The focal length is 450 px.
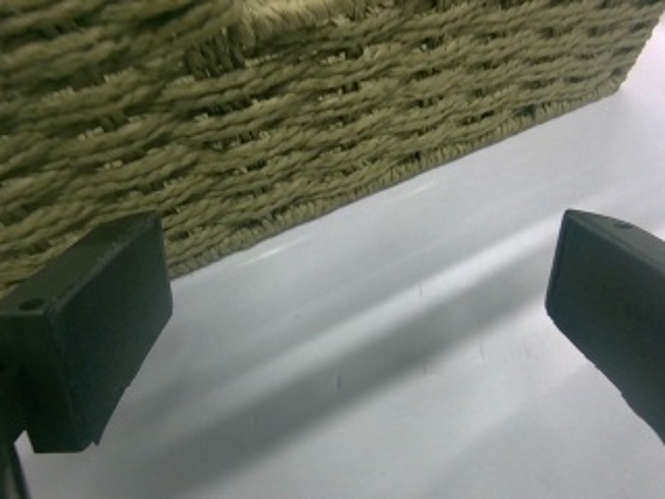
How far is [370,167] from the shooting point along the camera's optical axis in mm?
140

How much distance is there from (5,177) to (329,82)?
0.072 meters

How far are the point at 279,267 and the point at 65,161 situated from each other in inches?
2.42

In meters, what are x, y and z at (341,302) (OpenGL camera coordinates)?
(0.003, -0.015, -0.125)

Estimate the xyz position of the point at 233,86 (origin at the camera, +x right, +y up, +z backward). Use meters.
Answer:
(-0.021, 0.036, -0.098)

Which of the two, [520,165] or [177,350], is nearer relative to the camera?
[177,350]

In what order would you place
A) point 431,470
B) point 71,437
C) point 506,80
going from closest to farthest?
point 71,437, point 431,470, point 506,80

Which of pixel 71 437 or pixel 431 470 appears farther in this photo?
pixel 431 470

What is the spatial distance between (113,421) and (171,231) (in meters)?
0.048

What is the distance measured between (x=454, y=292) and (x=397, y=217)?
3.1 centimetres

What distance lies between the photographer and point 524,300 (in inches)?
4.91

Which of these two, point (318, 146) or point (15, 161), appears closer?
point (15, 161)

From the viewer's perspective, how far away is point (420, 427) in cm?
10.4

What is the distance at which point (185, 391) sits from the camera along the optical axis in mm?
109

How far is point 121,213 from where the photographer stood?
10.6 cm

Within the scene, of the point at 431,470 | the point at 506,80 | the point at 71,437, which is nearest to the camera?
the point at 71,437

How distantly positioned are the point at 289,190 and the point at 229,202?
0.059 feet

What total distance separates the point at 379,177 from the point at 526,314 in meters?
0.061

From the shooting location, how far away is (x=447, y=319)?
0.398ft

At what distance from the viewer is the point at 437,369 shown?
11.3cm

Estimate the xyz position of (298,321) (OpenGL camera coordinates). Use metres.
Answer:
(-0.009, -0.019, -0.121)

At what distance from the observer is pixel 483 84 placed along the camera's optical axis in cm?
14.0

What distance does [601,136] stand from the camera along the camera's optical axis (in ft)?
0.559
